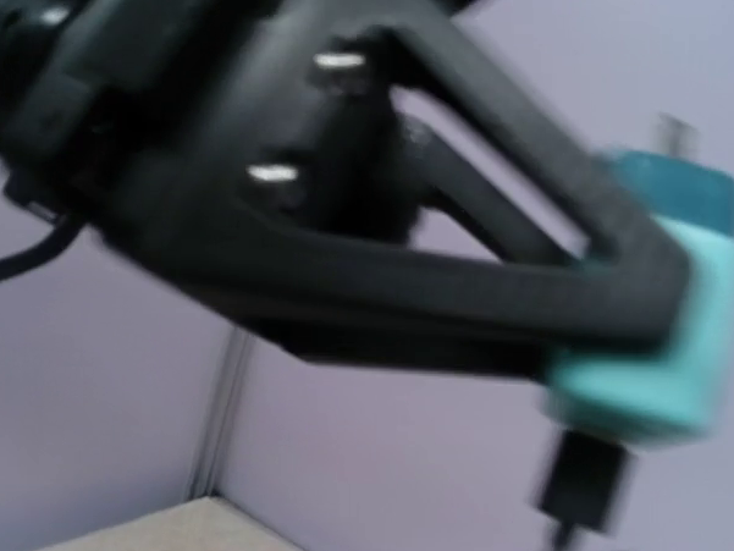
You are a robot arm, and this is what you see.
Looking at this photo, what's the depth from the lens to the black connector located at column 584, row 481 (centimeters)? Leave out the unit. 10.8
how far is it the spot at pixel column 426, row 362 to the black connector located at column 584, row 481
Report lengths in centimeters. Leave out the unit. 4.6
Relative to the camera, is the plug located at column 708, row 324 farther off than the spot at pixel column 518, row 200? no
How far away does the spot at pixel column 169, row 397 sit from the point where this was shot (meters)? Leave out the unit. 0.799
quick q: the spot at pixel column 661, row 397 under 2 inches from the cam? no
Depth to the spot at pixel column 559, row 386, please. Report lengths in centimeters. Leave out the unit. 9.2
